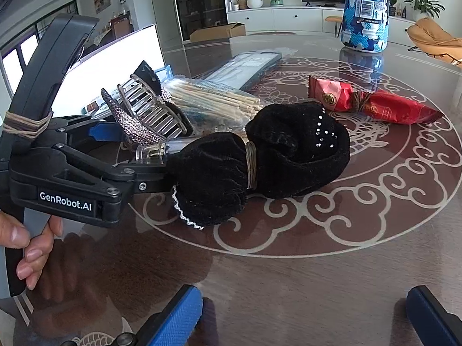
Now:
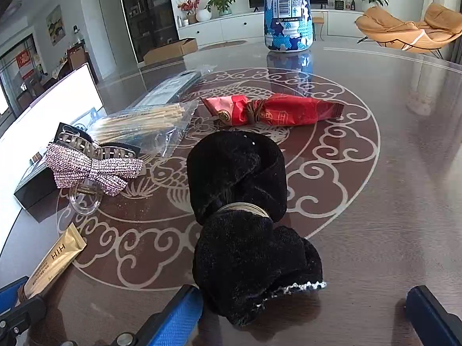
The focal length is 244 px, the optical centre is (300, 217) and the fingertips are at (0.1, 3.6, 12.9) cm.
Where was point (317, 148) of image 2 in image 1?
[416, 148]
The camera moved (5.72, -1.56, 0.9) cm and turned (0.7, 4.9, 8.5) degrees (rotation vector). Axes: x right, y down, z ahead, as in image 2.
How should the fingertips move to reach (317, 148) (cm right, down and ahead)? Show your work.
Same point in image 1: (416, 148)
Lens distortion: too large to triangulate
Depth by eye ≈ 17.6 cm
Right of the camera = (x − centre x) × depth ÷ focal length = (317 − 300) × 17.6 ÷ 244 = 1.2 cm
Down from the camera = (y − centre y) × depth ÷ focal length = (148 − 217) × 17.6 ÷ 244 = -5.0 cm
From the fingertips = (right, down, depth) − fingertips = (1.2, -5.0, 17.6) − (0.1, 3.6, 12.9) = (1.1, -8.6, 4.7) cm
Would closing now pinch that exact spot? no
